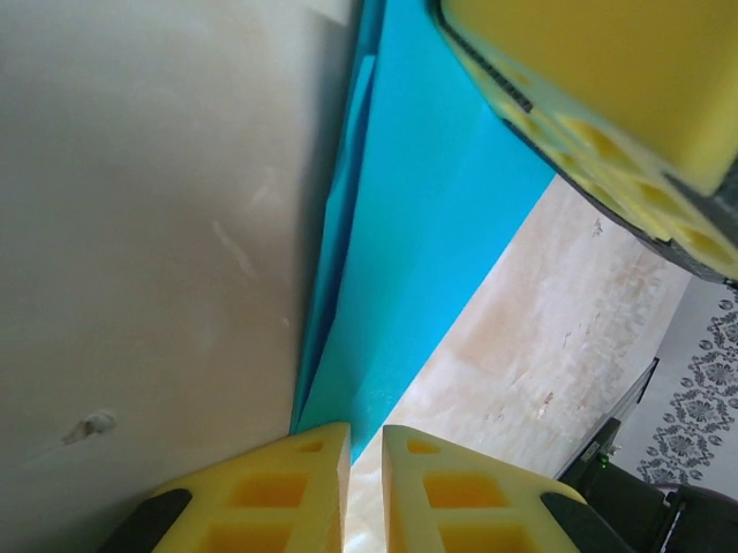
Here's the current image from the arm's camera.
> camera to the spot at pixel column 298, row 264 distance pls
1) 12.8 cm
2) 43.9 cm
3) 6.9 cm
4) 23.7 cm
3) 6.9 cm
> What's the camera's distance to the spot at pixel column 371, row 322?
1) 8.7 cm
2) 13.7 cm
1) 8.7 cm
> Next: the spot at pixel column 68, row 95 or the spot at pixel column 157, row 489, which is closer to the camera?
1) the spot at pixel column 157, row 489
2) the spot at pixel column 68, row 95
2) the spot at pixel column 68, row 95
